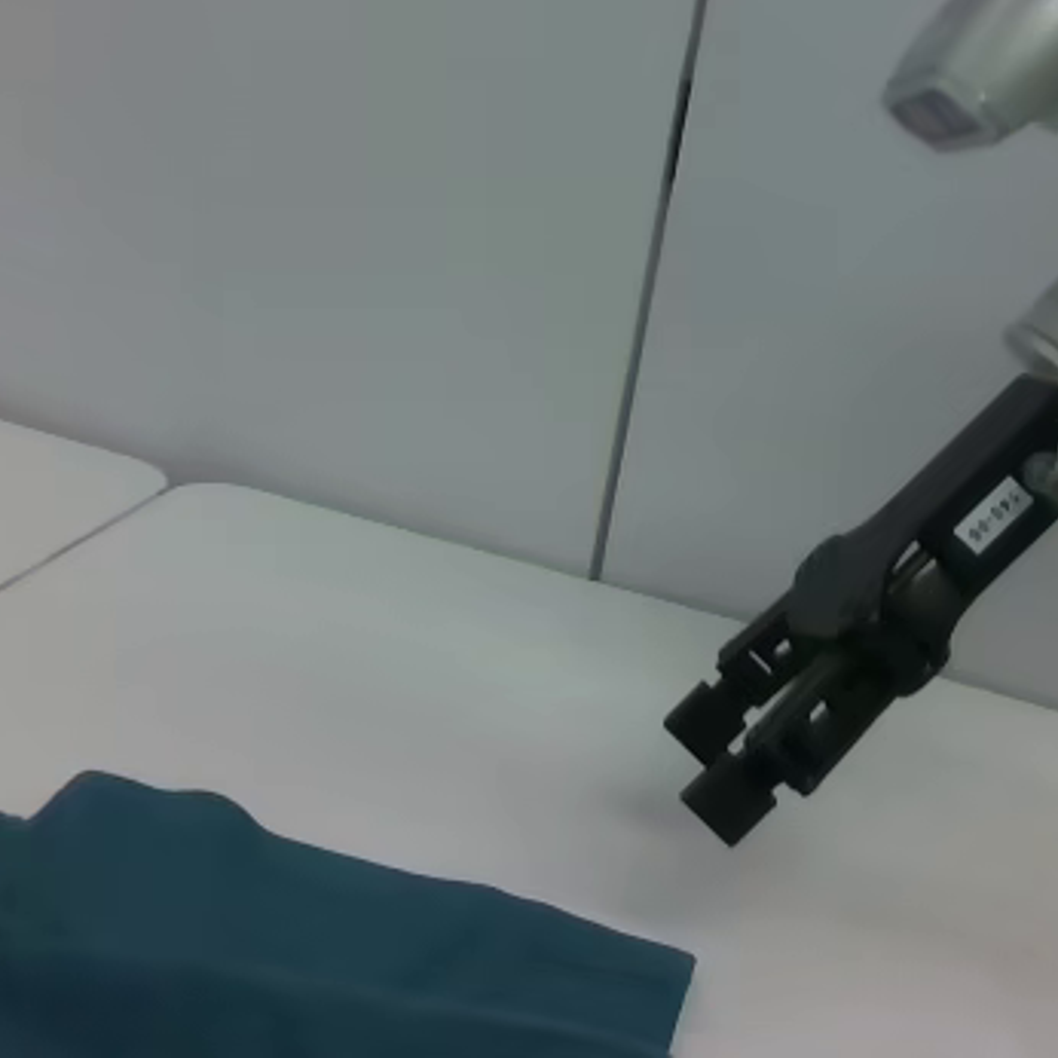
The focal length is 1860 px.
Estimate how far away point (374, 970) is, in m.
0.496
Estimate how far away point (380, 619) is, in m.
0.738
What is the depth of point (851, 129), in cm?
75.1
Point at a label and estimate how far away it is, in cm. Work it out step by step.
Position in the image: (1001, 509)
Edge pixels: (966, 542), (1022, 486)
Apparent span = √((1022 - 966)² + (542 - 486)²) = 79 px
True span ≈ 2.2 cm
Depth = focal length × true span / apparent span = 1860 × 2.2 / 79 = 51.8 cm
